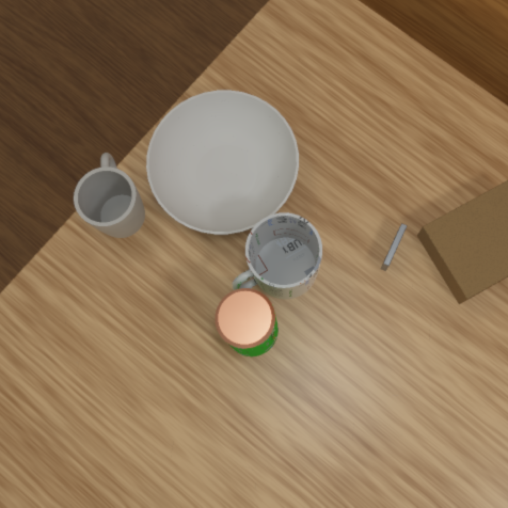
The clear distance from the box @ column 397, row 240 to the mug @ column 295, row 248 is 7.8 cm.
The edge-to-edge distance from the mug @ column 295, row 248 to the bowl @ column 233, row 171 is 0.9 cm.
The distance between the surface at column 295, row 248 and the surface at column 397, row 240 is 13.1 cm.
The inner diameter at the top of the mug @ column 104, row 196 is 6.5 cm.
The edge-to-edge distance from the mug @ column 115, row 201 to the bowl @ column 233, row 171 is 1.6 cm.
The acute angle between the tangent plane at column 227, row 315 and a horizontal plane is 0 degrees.
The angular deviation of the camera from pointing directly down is 13 degrees.
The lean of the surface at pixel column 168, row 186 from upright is 40 degrees.
